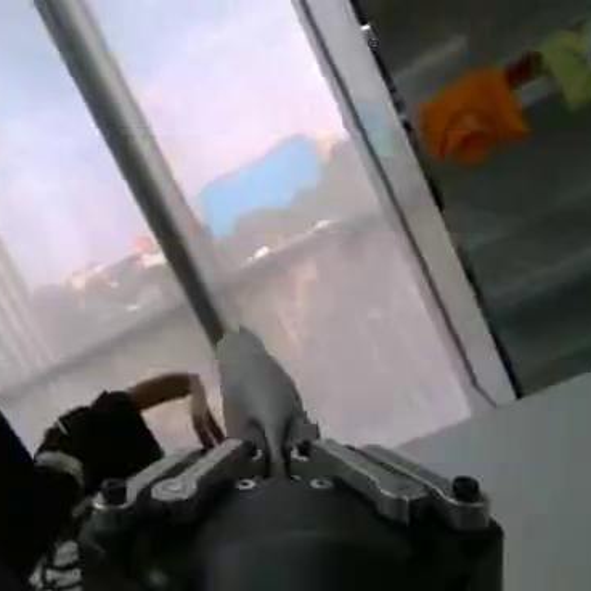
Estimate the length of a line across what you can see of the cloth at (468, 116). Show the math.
Actual span ≈ 15.4 cm
Endpoints: (451, 86), (489, 153)
Span in the image = √((489 - 451)² + (153 - 86)²) = 77 px
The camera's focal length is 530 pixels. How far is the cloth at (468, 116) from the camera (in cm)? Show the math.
Distance from the camera = focal length × actual span / span in the image = 530 × 15.4 / 77 = 106.0 cm
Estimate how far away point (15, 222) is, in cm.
188.8
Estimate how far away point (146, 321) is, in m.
1.91
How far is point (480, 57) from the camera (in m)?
1.39
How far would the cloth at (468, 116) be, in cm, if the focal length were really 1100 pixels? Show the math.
Distance from the camera = focal length × actual span / span in the image = 1100 × 15.4 / 77 = 220.0 cm
